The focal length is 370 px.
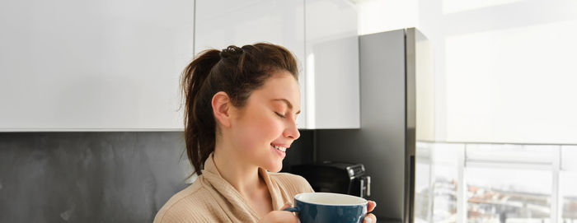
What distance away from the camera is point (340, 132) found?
2.28m

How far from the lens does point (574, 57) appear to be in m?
2.09

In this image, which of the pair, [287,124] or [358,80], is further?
[358,80]

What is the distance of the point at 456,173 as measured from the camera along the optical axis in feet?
8.54

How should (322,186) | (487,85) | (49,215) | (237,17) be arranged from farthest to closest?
(487,85) → (322,186) → (237,17) → (49,215)

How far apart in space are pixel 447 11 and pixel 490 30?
0.94ft

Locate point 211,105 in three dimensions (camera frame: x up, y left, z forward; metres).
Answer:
(0.01, 0.17, 0.82)

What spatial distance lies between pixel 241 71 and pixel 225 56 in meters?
0.08

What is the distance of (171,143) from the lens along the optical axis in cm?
151

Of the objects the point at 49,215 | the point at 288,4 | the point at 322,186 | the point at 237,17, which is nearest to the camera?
the point at 49,215

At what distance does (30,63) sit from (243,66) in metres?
0.44

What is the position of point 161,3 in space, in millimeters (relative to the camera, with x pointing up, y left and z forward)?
(301, 353, 1042)

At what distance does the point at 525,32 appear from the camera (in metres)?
2.23

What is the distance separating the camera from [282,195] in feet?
3.05

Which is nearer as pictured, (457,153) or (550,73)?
(550,73)

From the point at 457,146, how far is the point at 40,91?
251 centimetres

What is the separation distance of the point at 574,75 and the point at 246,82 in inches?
84.5

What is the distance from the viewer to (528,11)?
2.23m

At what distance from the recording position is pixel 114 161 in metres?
1.30

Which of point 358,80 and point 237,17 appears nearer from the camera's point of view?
point 237,17

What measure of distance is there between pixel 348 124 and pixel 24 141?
1506mm

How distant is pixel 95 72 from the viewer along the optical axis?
2.90ft

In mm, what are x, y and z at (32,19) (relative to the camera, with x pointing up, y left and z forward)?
(191, 528, 771)
